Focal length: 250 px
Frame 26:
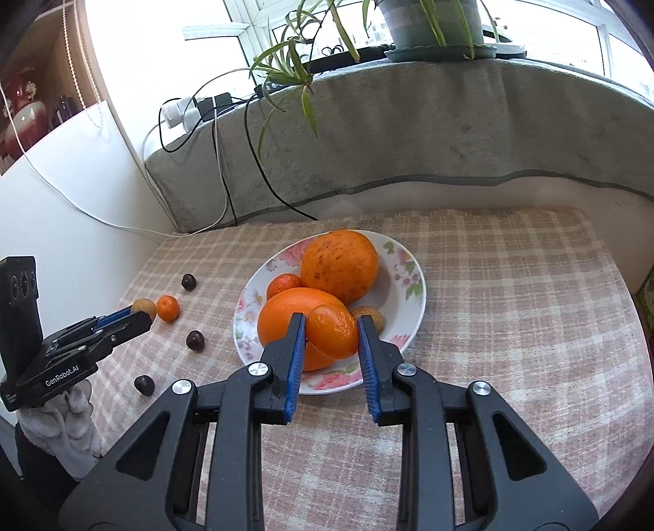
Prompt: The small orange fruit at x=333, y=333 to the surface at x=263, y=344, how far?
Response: 3.8 in

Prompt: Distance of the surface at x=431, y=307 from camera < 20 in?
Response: yes

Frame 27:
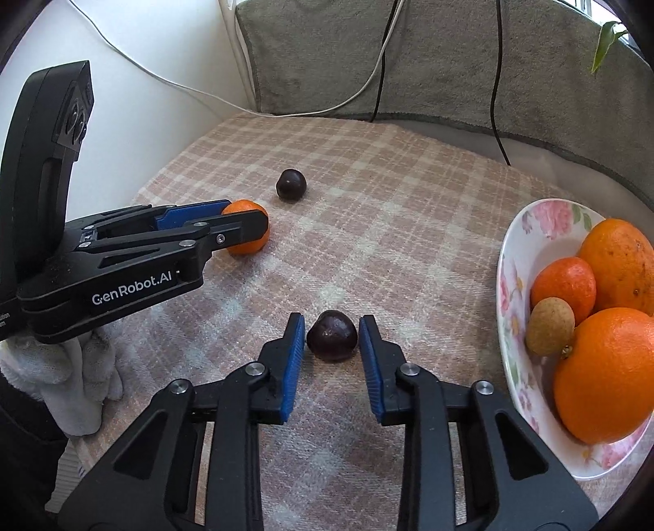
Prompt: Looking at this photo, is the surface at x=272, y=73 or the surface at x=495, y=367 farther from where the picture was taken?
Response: the surface at x=272, y=73

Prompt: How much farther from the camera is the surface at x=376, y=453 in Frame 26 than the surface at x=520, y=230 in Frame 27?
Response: 0.9 in

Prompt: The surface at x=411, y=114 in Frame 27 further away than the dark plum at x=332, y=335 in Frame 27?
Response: yes

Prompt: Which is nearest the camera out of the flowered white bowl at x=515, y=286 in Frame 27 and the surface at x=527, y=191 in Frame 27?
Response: the flowered white bowl at x=515, y=286 in Frame 27

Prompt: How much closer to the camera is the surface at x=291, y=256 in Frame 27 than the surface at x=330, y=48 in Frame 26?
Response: 7.0 in

